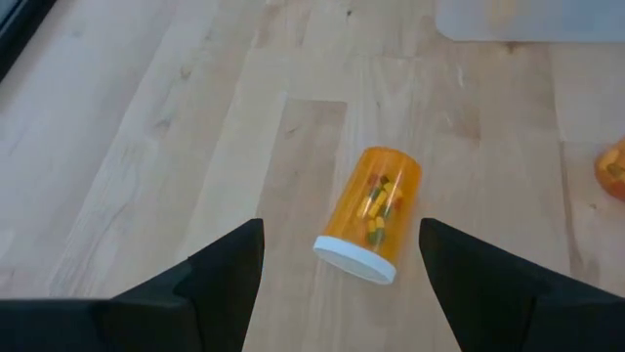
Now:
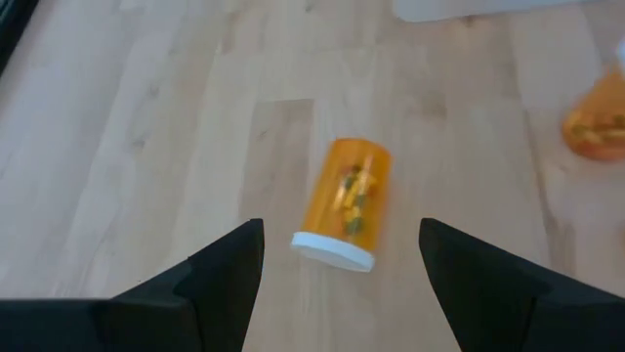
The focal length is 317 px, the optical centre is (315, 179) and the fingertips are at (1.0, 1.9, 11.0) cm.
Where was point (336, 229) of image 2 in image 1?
[360, 237]
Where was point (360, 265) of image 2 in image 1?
[381, 276]
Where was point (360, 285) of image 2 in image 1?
[379, 296]
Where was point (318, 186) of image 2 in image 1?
[345, 192]
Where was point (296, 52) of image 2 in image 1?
[333, 54]
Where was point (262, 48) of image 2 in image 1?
[299, 46]
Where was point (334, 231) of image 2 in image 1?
[358, 239]
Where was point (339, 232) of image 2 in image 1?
[362, 240]
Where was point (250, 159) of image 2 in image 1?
[276, 156]
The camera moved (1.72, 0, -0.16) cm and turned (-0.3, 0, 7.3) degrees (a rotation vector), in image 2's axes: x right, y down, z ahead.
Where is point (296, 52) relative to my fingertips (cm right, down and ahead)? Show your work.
In image 1: (333, 54)
Lens distortion: small
Corrected for the turn = (333, 54) rotated by (0.3, 0, -7.3) degrees = (317, 51)
Shift in x = 317 - 296 = 21 px
Pixels from centre = 317 - 315 = 2 px
Depth = (focal length · move right - pixels from centre · move ahead) / shift = (317 · 1.72 - 2 · (-0.16)) / 21 = (545.24 - (-0.32)) / 21 = 545.56 / 21 = 26.0 cm
Right of the camera = (x - centre x) · depth / focal length = (296 - 315) · 26.0 / 317 = -1.6 cm
Down from the camera = (y - centre y) · depth / focal length = (52 - 179) · 26.0 / 317 = -10.4 cm
From the fingertips = (right, down, depth) - fingertips = (-1.6, -10.4, 26.0) - (1.0, 1.9, 11.0) = (-2.6, -12.3, 15.0) cm
Between the fingers? no
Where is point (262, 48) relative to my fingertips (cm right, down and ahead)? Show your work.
In image 1: (299, 46)
Lens distortion: small
Corrected for the turn = (299, 46) rotated by (0.3, 0, -7.3) degrees = (282, 47)
Shift in x = 282 - 262 = 20 px
Pixels from centre = 282 - 315 = -33 px
Depth = (focal length · move right - pixels from centre · move ahead) / shift = (317 · 1.72 - (-33) · (-0.16)) / 20 = (545.24 - 5.28) / 20 = 539.96 / 20 = 27.0 cm
Right of the camera = (x - centre x) · depth / focal length = (262 - 315) · 27.0 / 317 = -4.5 cm
Down from the camera = (y - centre y) · depth / focal length = (48 - 179) · 27.0 / 317 = -11.2 cm
From the fingertips = (right, down, depth) - fingertips = (-4.5, -11.2, 27.0) - (1.0, 1.9, 11.0) = (-5.5, -13.1, 16.0) cm
Between the fingers? no
